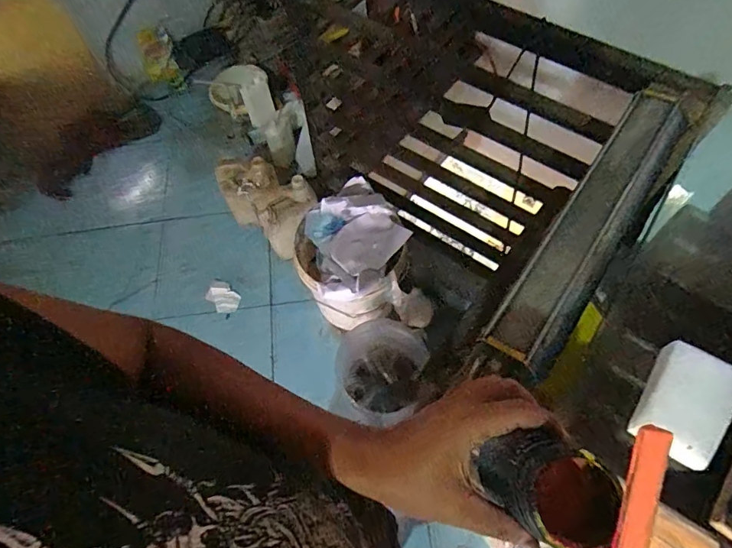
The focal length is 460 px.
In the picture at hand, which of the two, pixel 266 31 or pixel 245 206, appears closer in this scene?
pixel 245 206

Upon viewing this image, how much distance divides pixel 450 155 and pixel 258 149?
2.895 feet

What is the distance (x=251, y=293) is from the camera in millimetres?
1545

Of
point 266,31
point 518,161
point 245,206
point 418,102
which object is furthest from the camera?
point 266,31

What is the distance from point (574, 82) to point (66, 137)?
2.161 meters

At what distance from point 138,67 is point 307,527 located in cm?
198.4

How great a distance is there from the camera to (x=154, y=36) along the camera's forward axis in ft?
5.638

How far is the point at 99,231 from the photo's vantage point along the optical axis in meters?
1.685

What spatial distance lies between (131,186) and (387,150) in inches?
41.55

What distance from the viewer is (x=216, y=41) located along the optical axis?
1925 millimetres

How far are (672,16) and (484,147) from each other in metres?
1.075

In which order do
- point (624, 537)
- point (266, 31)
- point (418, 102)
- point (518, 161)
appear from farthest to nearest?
point (266, 31), point (418, 102), point (518, 161), point (624, 537)

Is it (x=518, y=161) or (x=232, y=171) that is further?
(x=232, y=171)

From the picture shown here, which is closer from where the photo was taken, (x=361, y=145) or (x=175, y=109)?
(x=361, y=145)

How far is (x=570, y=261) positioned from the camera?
46.5cm

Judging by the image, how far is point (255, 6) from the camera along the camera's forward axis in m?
1.589

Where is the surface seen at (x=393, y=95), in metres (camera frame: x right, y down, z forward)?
(0.079, -0.519, 1.317)

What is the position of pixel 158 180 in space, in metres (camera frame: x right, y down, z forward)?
(-0.835, -0.378, 1.825)

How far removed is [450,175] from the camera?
1168mm

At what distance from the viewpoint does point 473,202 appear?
1215 millimetres

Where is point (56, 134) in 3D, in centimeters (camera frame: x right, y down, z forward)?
(-128.4, -58.1, 186.2)

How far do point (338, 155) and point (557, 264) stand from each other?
1.084 m

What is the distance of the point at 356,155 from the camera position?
1452mm
